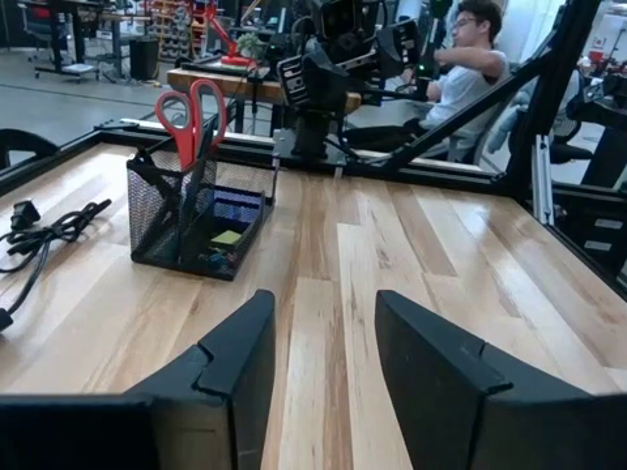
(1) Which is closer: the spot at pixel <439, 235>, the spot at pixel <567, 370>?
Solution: spot at pixel <567, 370>
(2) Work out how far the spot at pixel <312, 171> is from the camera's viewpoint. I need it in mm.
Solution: 723
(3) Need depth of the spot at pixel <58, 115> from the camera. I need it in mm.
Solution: 3186
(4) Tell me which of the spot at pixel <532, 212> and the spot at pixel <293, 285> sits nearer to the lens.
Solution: spot at pixel <293, 285>
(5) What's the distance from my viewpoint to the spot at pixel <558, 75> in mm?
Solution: 659
